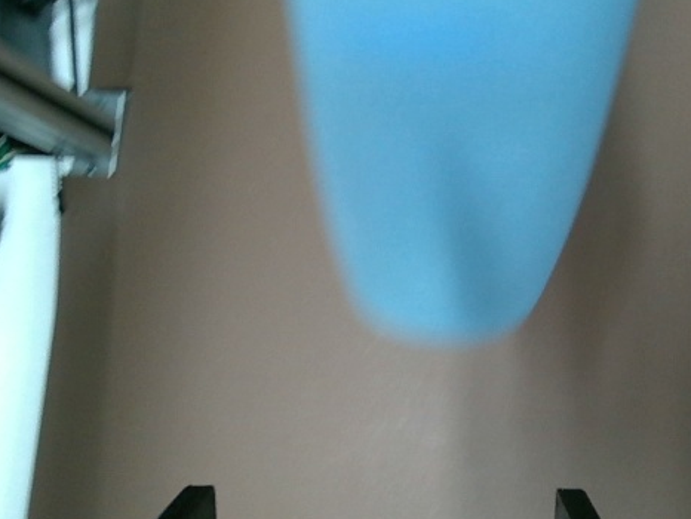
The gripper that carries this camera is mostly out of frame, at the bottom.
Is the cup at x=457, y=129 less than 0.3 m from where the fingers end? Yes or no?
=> yes
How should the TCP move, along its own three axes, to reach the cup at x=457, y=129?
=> right: 0.022 m, up: 0.114 m, forward: 0.055 m
